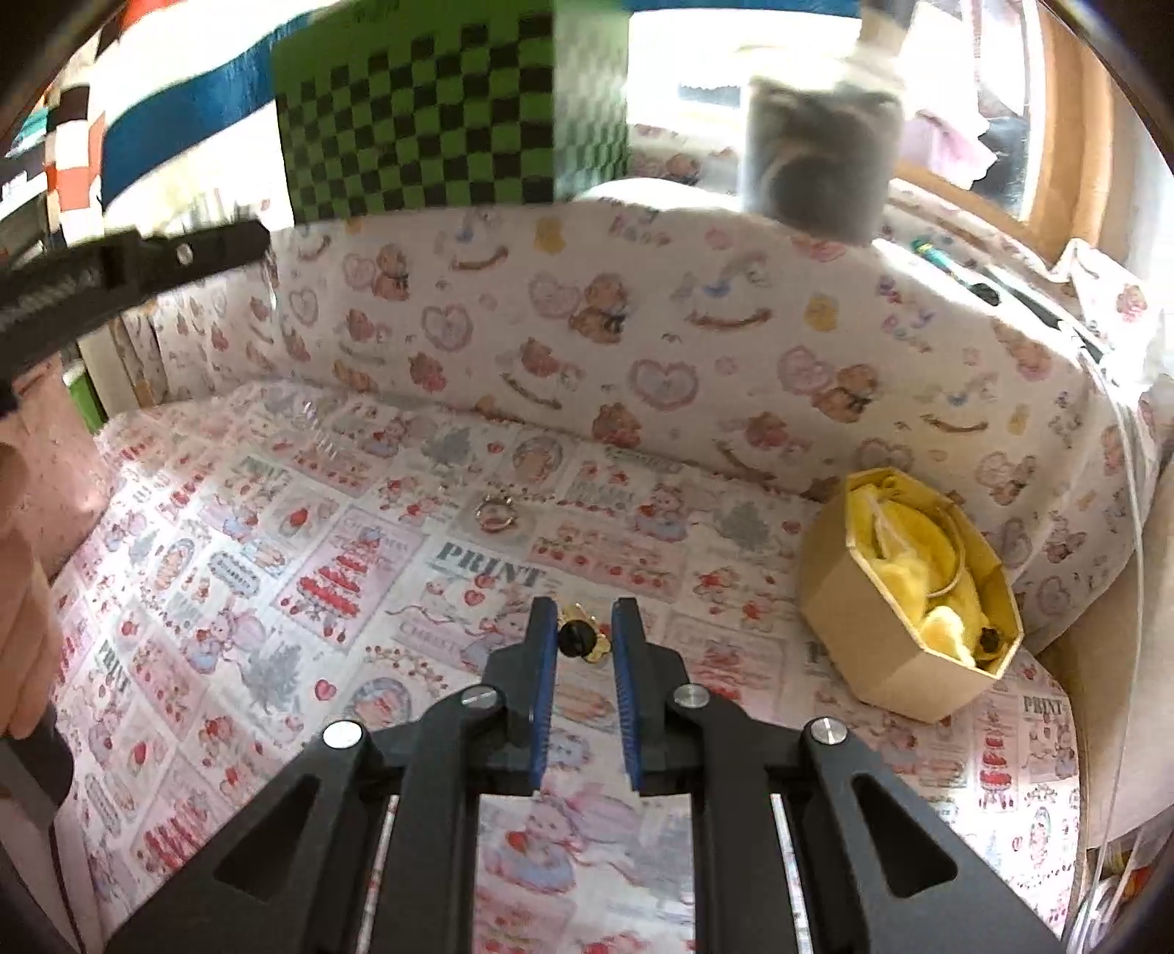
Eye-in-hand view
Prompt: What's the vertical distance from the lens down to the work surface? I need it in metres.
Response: 0.168 m.

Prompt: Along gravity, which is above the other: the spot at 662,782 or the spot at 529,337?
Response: The spot at 662,782.

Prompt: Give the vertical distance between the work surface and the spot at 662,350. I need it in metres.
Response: 0.069 m.

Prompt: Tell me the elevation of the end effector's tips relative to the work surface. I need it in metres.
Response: 0.052 m.

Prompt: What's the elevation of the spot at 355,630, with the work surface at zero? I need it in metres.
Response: 0.000 m.

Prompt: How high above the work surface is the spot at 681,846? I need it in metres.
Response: 0.000 m.

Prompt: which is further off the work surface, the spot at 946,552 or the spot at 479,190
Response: The spot at 479,190.

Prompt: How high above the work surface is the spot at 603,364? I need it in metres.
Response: 0.054 m.

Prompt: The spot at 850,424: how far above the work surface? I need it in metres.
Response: 0.056 m.

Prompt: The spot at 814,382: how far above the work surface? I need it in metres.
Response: 0.073 m.

